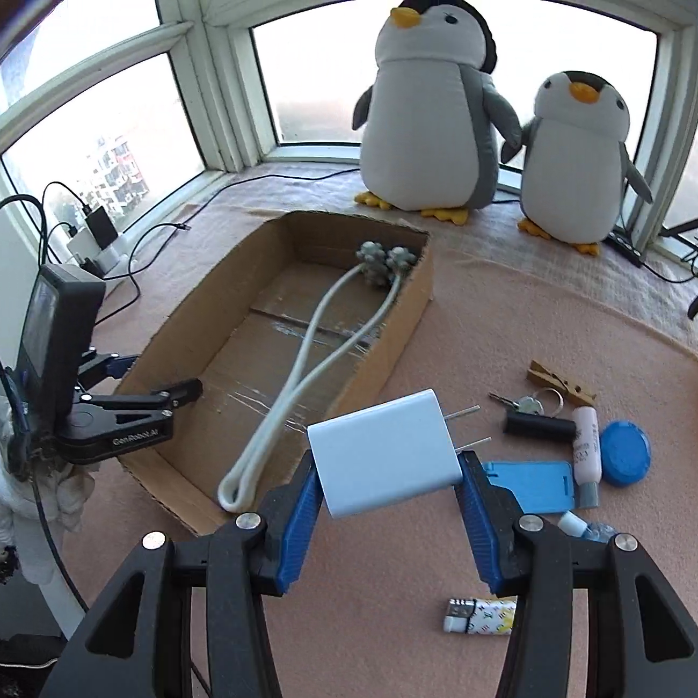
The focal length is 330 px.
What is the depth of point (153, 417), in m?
0.171
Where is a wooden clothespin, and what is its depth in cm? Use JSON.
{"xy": [576, 393], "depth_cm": 22.1}
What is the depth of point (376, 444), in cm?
10.6
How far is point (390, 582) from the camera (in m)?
0.175
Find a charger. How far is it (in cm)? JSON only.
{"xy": [385, 454], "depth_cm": 10.5}
